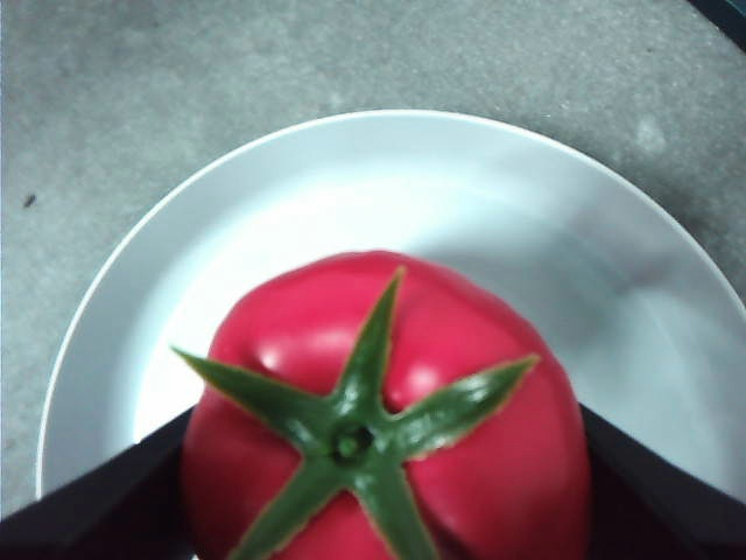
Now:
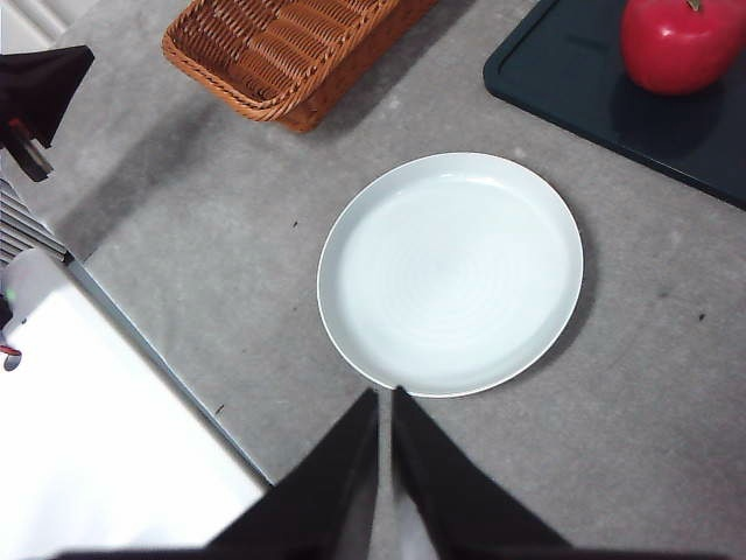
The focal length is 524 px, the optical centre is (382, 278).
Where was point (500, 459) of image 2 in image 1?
out of view
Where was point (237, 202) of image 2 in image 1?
out of view
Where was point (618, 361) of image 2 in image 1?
out of view
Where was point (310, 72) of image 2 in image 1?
out of view
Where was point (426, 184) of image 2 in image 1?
[377, 181]
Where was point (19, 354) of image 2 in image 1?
out of view
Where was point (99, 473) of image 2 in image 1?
out of view
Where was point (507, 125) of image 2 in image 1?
[630, 32]
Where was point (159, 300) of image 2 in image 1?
out of view
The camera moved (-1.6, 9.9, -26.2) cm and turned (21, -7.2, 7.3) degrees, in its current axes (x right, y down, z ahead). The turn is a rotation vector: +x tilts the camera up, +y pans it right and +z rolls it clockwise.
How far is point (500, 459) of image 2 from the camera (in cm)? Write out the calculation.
Same point in image 1: out of view, so can't triangulate
Depth by eye ≈ 31.9 cm
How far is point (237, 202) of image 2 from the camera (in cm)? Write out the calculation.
Same point in image 1: out of view, so can't triangulate
Depth by eye ≈ 46.7 cm
